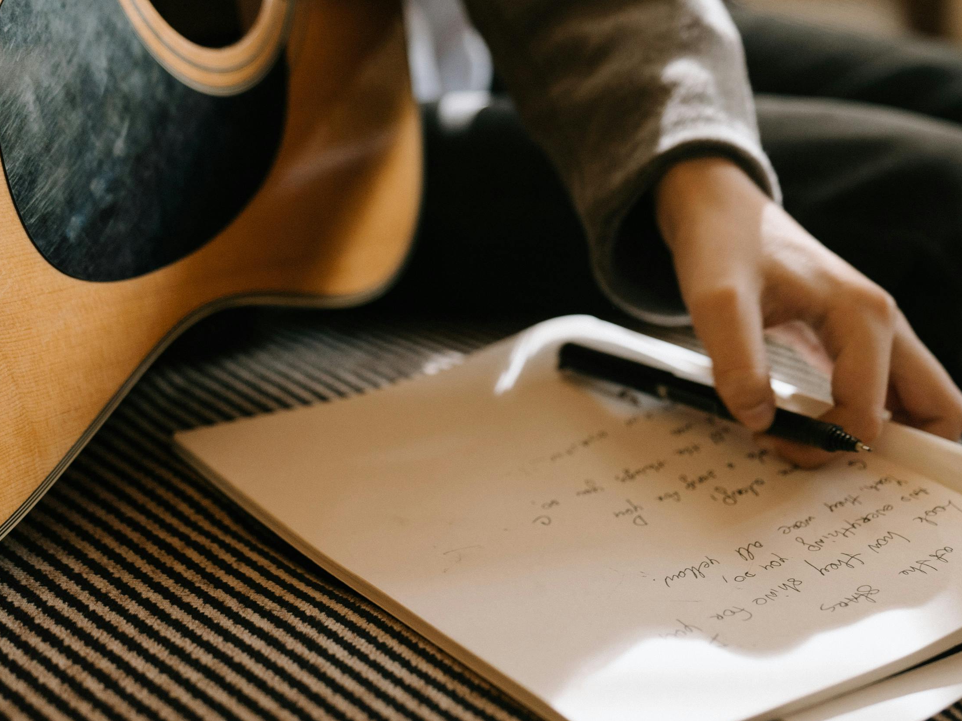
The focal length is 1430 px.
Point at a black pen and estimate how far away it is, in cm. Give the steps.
Pixel: (701, 395)
Endpoints: (558, 353), (872, 450)
Apparent span = √((872 - 558)² + (450 - 353)²) = 329 px
True span ≈ 13.2 cm
Depth = focal length · true span / apparent span = 1430 · 13.2 / 329 = 57.4 cm
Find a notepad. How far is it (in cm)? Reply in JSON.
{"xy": [672, 545], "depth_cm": 49.5}
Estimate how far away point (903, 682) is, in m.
0.448
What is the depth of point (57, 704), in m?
0.439
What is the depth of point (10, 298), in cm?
49.9
